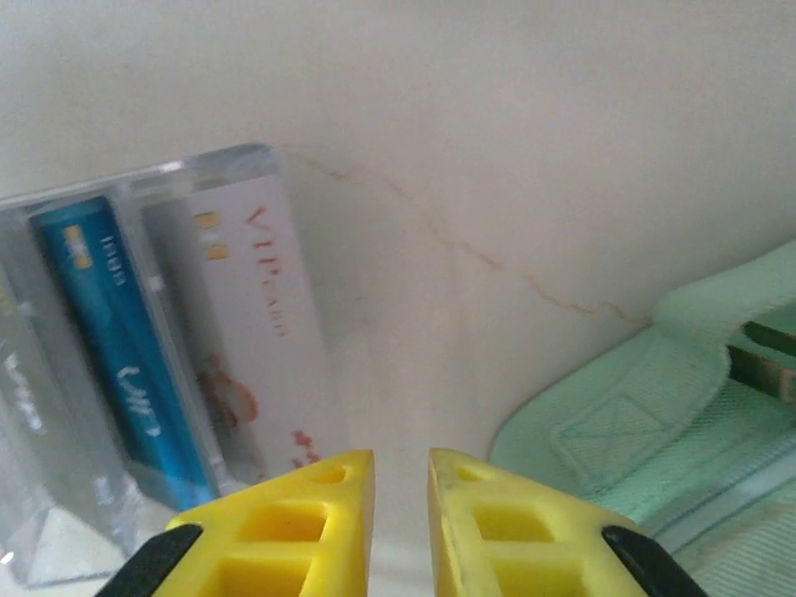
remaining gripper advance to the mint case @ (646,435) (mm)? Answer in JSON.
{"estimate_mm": 41}
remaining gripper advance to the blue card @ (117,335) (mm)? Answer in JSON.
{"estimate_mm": 37}
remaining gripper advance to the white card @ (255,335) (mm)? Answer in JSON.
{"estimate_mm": 34}
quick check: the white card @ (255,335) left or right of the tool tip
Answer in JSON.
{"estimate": "left"}
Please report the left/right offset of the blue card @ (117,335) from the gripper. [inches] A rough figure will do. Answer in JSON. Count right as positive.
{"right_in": -3}
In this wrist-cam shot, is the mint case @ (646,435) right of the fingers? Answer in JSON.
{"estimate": true}
